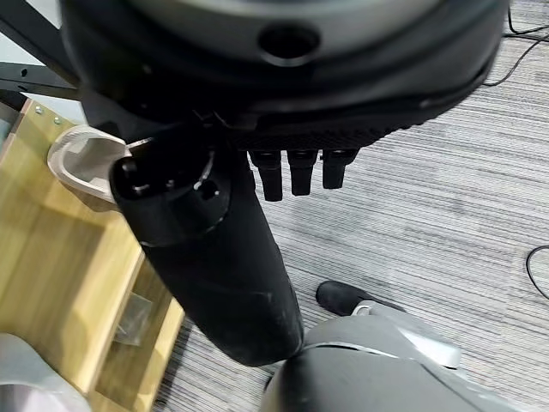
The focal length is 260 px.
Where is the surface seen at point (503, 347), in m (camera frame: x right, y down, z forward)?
(0.432, 0.250, 0.483)

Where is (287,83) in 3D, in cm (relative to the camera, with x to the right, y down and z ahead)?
(0.3, -2.4, 4.8)

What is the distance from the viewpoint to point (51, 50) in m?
0.22

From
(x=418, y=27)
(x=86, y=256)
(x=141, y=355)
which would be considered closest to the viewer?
(x=418, y=27)

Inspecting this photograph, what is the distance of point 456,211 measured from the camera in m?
0.55

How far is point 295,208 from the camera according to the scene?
63.9 cm

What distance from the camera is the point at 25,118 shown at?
0.40 m

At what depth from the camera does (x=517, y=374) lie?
0.47m

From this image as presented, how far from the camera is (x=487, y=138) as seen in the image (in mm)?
575

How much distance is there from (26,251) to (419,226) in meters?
0.73

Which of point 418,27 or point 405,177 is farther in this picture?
point 405,177

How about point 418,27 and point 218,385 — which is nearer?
point 418,27

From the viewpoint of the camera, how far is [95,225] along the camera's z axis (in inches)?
16.27

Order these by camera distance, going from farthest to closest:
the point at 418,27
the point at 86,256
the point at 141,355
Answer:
the point at 141,355, the point at 86,256, the point at 418,27

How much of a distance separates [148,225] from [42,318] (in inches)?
19.38

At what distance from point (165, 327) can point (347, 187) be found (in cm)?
50.3

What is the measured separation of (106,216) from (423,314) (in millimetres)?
609

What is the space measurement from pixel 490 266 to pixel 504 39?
0.54 metres

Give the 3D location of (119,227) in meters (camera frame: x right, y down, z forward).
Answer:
(-0.237, 0.021, 0.401)

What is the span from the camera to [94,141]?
38.2cm

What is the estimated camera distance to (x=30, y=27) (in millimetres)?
201

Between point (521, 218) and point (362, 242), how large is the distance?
31.2 centimetres
